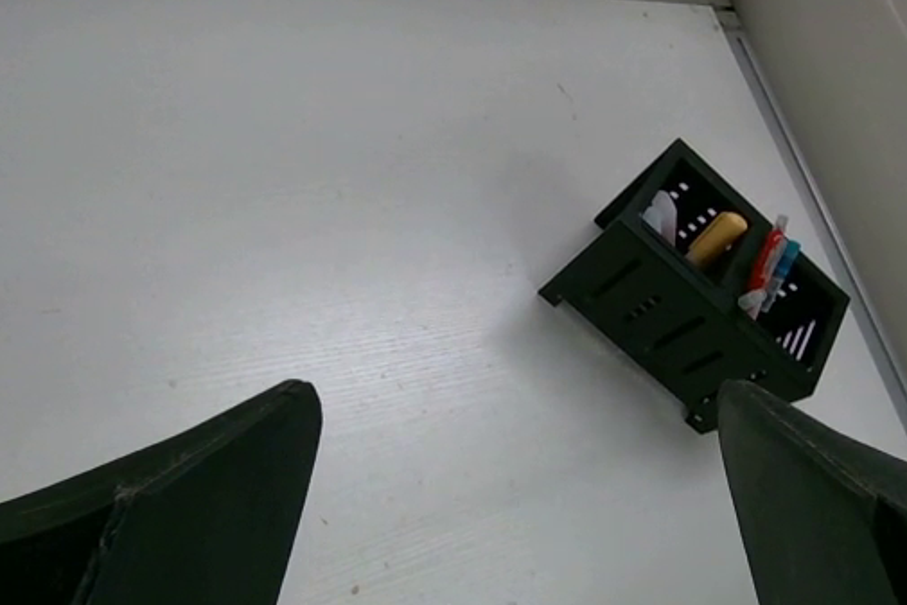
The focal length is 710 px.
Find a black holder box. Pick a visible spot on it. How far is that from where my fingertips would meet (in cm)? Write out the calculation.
Where the fingertips would meet: pixel (516, 394), depth ≈ 14.9 cm
Black holder box: pixel (672, 315), depth ≈ 51.0 cm
Ahead = object depth − fingertip depth = 51.0 − 14.9 = 36.1 cm
Right of the fingertips ≈ 9.9 cm
Down from the fingertips ≈ -1.8 cm
Total distance = √(ahead² + right² + down²) = √(36.1² + 9.9² + (-1.8)²) = 37.5 cm
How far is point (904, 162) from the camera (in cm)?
75.0
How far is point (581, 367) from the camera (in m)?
0.57
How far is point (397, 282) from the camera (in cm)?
52.8
